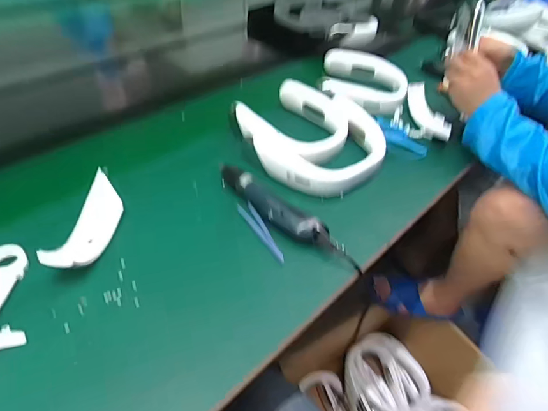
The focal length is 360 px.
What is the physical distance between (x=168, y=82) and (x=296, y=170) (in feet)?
6.385

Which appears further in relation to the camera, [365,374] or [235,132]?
[365,374]

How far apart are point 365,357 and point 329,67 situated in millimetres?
886

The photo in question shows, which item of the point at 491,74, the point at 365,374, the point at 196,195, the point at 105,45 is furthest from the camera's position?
the point at 105,45

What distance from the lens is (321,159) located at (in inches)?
27.56

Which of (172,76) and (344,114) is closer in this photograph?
(344,114)

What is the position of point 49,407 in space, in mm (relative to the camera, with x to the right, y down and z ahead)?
(-248, 223, 399)

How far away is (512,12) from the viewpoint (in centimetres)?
118.9

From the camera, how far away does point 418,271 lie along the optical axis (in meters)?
1.448

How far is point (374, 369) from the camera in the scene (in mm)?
1144

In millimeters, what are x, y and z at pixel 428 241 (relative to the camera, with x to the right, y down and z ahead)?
(569, 133, 1334)

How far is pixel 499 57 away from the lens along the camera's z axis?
2.236 ft

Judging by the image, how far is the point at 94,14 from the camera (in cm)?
226.7

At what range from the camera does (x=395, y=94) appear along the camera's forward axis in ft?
2.754

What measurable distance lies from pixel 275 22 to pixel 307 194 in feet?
2.462

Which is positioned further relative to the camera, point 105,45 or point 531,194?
point 105,45

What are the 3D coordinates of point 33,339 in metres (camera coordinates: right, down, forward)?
(-0.272, 0.152, 0.409)

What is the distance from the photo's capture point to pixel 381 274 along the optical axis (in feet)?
3.434

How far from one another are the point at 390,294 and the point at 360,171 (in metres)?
0.543

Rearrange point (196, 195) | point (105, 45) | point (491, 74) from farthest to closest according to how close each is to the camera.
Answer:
1. point (105, 45)
2. point (491, 74)
3. point (196, 195)

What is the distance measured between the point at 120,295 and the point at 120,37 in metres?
2.508

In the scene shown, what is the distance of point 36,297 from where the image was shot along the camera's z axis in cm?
43.8

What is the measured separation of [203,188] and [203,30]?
1.712m
